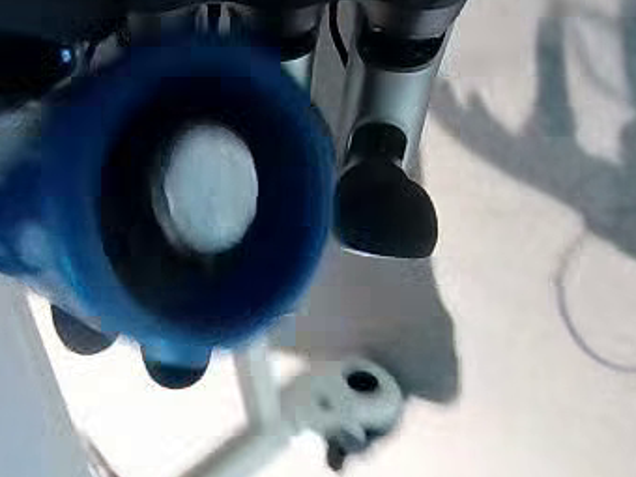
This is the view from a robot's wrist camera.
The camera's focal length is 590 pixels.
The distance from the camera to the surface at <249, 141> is 7 cm.
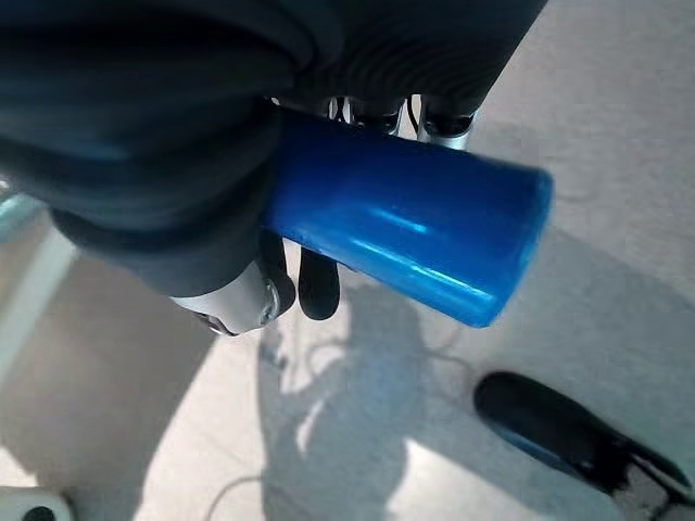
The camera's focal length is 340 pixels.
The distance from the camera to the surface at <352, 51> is 7 cm.
